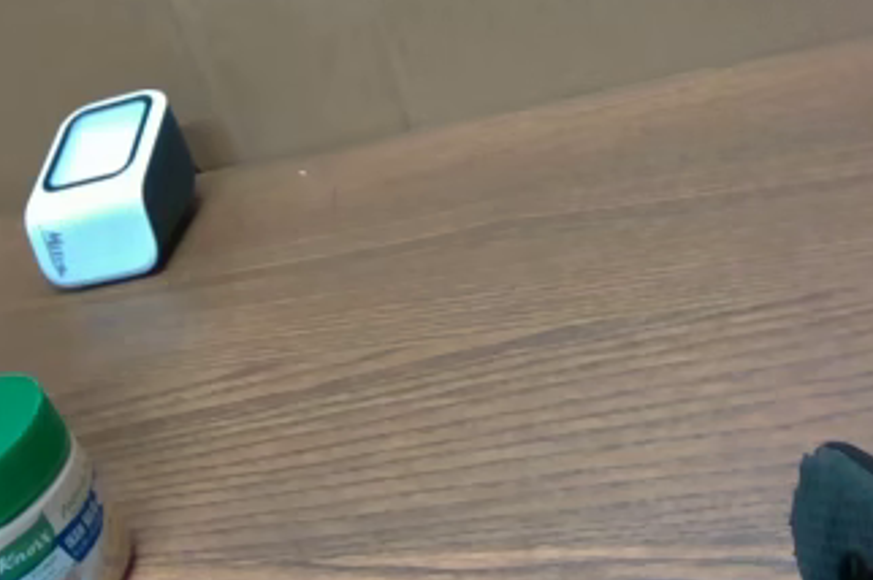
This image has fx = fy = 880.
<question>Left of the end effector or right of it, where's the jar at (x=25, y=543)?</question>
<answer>left</answer>
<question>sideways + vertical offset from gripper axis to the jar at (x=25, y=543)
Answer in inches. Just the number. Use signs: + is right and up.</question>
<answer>(-4.9, -7.0)</answer>
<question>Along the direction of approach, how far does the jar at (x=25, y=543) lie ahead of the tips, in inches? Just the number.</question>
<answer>5.9</answer>
